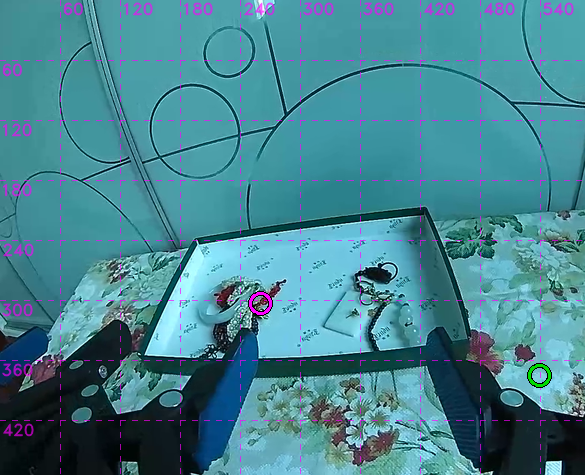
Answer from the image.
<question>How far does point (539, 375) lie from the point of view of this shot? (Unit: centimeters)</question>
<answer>20.7 cm</answer>
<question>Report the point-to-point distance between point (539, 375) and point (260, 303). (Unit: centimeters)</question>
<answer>29.5 cm</answer>
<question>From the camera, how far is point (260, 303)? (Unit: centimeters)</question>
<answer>35.9 cm</answer>
